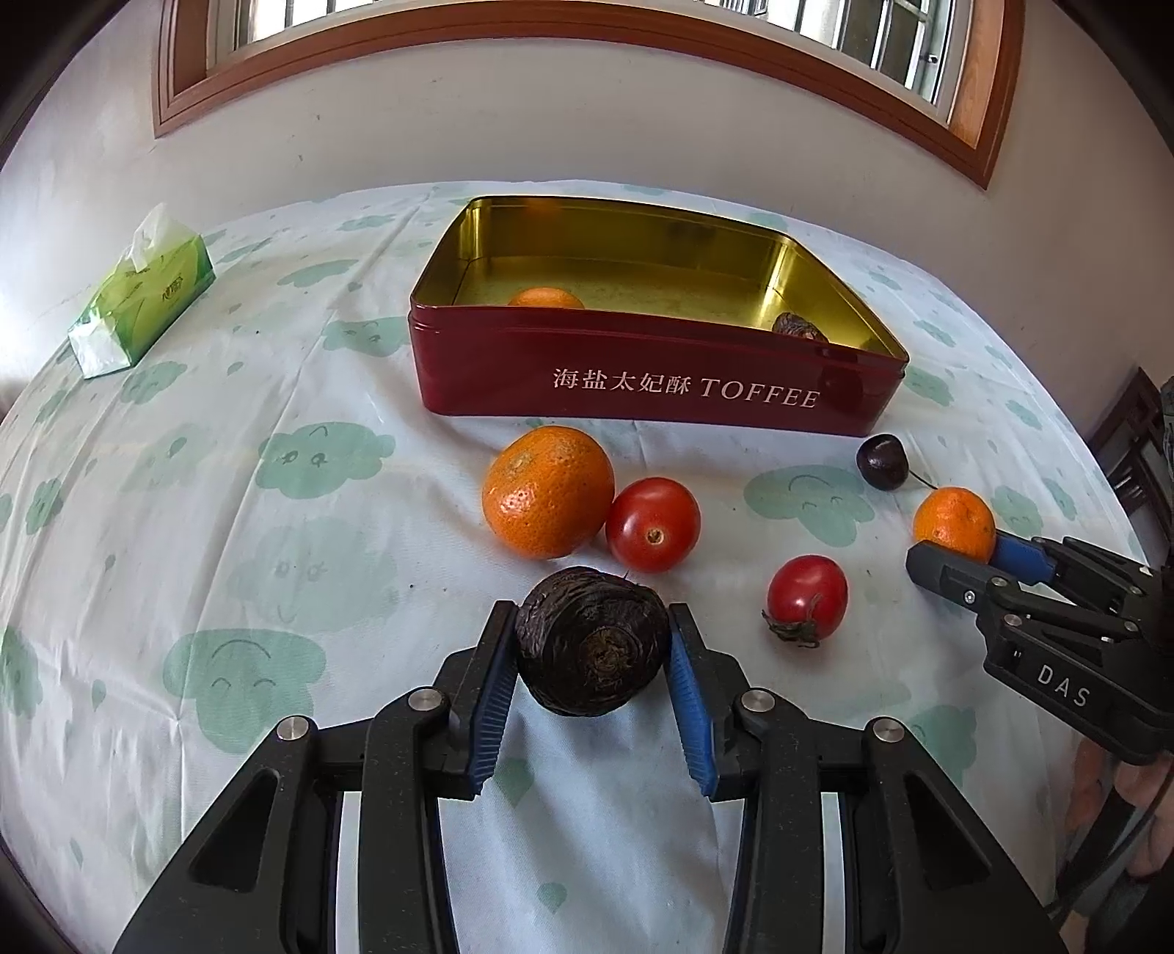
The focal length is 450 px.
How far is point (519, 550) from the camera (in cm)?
13.4
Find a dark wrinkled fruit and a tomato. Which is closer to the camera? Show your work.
Dark wrinkled fruit: at (593, 634), depth: about 10.2 cm
Tomato: at (654, 521), depth: about 13.2 cm
Depths: 10.2 < 13.2
Closer: dark wrinkled fruit
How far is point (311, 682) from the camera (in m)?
0.111
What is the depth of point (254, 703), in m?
0.101
